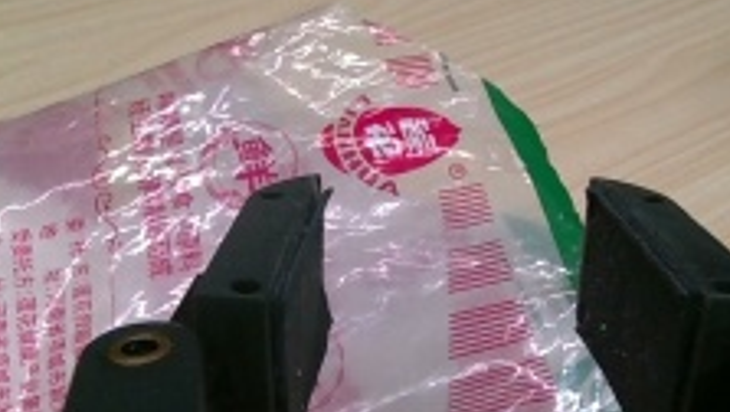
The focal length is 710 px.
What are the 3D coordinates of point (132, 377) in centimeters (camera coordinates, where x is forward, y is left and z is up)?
(6.8, 2.2, -1.6)

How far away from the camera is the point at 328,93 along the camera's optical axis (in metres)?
0.161

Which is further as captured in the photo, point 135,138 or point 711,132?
point 711,132

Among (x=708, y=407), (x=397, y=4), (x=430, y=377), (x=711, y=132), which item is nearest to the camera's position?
(x=708, y=407)

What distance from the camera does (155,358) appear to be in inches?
2.79

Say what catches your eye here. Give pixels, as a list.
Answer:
- crinkled pink-and-clear plastic bag [122, 250]
- clear bag [207, 250]

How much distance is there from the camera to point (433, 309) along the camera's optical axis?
137 mm

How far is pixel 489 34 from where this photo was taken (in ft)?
0.978

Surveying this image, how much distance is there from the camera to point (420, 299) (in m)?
0.138

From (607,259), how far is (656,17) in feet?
0.825

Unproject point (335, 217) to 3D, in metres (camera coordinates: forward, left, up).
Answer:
(0.145, 0.006, -0.002)

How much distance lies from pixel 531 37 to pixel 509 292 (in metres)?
0.185

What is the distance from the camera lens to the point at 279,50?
16.7cm

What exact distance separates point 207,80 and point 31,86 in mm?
132

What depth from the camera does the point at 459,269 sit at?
0.464ft

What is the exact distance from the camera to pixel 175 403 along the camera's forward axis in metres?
0.064

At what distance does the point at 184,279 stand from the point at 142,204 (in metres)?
0.019

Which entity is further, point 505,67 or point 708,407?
point 505,67
